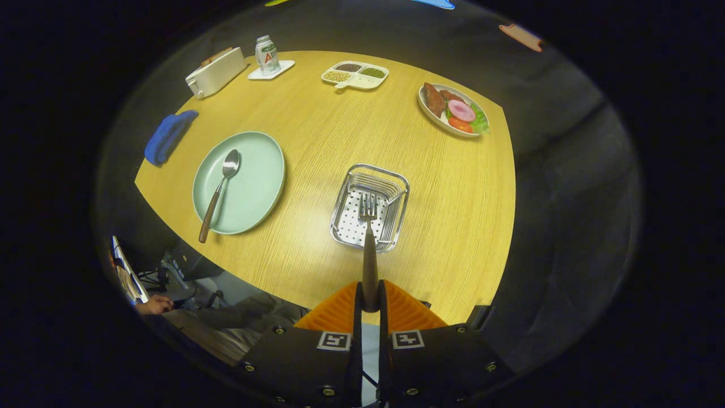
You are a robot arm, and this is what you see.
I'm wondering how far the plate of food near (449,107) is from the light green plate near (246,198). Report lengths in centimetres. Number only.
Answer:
48
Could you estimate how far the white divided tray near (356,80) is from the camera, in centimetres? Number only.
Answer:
35
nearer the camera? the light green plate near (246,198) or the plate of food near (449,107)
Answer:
light green plate
